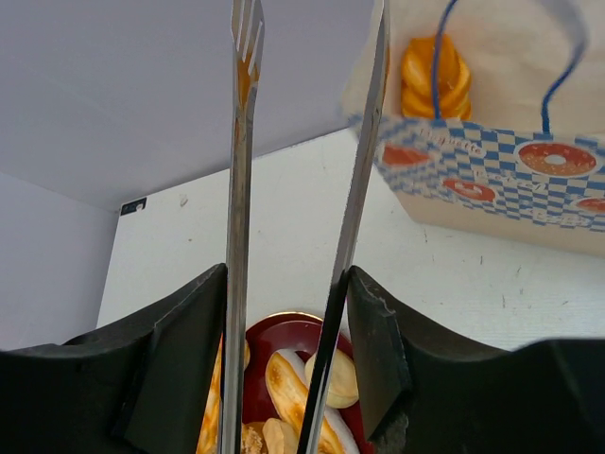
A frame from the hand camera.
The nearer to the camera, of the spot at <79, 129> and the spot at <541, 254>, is the spot at <541, 254>.
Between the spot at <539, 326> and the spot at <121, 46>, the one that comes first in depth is the spot at <539, 326>.
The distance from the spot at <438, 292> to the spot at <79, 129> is 72 centimetres.
